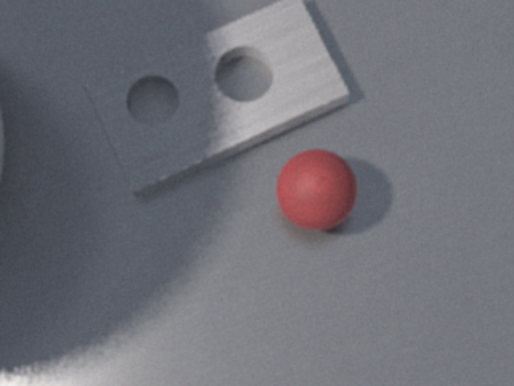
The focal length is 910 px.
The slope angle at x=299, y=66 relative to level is 0°.
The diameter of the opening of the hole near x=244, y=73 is 3 cm.
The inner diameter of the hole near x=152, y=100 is 3 cm.
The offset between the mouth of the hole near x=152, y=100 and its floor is 1 cm.
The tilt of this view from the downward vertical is 14°.
